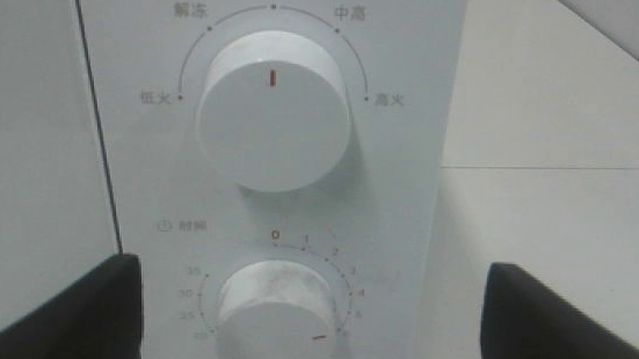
Input: Let's figure out how wide the round button @ x=273, y=114 is.
Output: 3 cm
Input: Tell me the distance from the camera to the round button @ x=273, y=114.
Output: Close to 13 cm.
